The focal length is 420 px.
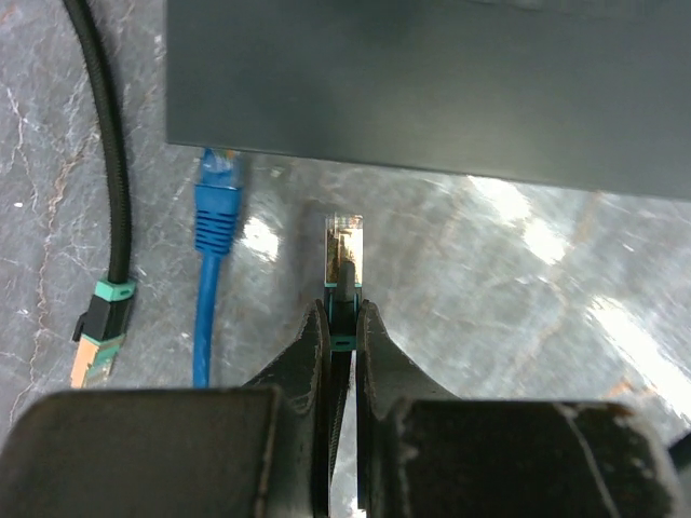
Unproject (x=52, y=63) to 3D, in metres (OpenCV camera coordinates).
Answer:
(-0.093, -0.061, 0.130)

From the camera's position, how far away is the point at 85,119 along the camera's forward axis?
135mm

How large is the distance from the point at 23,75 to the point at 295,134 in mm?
90

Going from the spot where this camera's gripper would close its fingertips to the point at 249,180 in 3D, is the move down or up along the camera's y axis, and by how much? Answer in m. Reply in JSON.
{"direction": "up", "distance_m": 0.045}

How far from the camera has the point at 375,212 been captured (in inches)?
5.79

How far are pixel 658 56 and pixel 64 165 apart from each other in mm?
182

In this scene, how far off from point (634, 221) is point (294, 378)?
13.8 centimetres

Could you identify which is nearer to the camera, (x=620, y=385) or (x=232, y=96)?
(x=232, y=96)

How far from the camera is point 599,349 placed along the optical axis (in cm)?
16.6

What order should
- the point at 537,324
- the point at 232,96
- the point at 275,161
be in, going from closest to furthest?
the point at 232,96
the point at 275,161
the point at 537,324

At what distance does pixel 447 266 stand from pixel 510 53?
0.071 metres

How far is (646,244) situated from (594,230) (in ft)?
0.071

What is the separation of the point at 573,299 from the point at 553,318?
0.034 ft

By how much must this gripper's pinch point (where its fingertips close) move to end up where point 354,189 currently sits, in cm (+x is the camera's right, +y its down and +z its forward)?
(0.3, -4.3, -0.5)

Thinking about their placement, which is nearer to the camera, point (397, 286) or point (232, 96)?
point (232, 96)

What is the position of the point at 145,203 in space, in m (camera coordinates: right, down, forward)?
(-0.070, -0.019, 0.143)

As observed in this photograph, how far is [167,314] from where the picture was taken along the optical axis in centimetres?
15.4

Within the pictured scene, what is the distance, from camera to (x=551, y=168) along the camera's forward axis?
12.5 centimetres

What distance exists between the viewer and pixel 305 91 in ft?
0.378

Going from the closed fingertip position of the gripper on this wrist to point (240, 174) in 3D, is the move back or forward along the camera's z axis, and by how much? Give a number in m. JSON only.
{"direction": "back", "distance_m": 0.018}

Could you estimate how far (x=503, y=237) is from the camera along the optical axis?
152 mm

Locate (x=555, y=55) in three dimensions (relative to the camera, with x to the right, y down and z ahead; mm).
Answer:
(55, -55, 112)

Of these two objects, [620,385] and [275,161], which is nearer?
[275,161]

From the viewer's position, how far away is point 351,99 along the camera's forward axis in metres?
0.115

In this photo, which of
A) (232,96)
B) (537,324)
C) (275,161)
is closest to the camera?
(232,96)

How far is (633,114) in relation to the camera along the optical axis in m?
0.120

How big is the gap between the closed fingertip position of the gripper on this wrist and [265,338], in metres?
0.034
